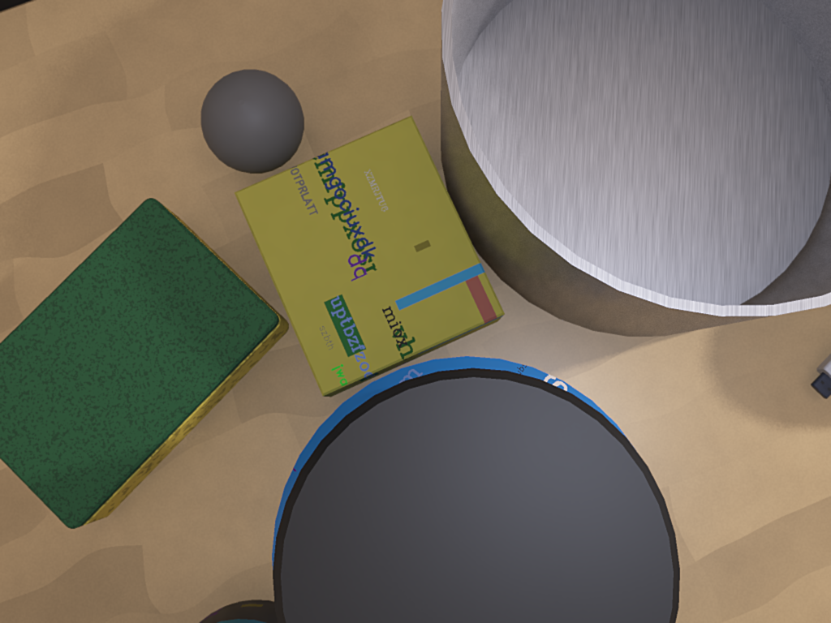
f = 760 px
please estimate depth for the ball seen at (252,121)
Answer: 280mm
Estimate the distance between the camera and the spot at pixel (794,507).
Answer: 300mm
What's the depth of the sponge seen at (125,363) in this frame?
Answer: 278mm
Judging by depth only, is the box seen at (368,256) nearer to the viewer than the spot at pixel (99,10)? (Y/N)
Answer: Y
how far between the spot at pixel (99,10) and the ball seen at (252,121)
Answer: 106mm
Find the distance between the spot at pixel (88,427) and the camera.
Answer: 276mm
How far from the camera would you say the spot at pixel (458,234) is?
Answer: 284mm
